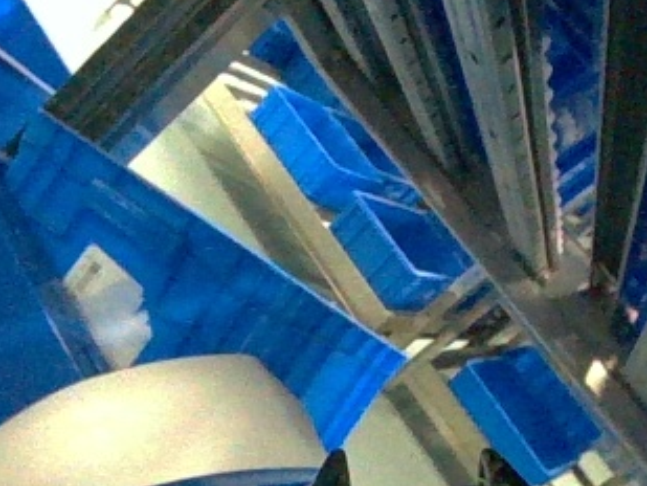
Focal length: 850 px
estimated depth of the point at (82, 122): 85 cm
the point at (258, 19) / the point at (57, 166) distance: 27 cm
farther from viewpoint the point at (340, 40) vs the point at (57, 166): the point at (340, 40)
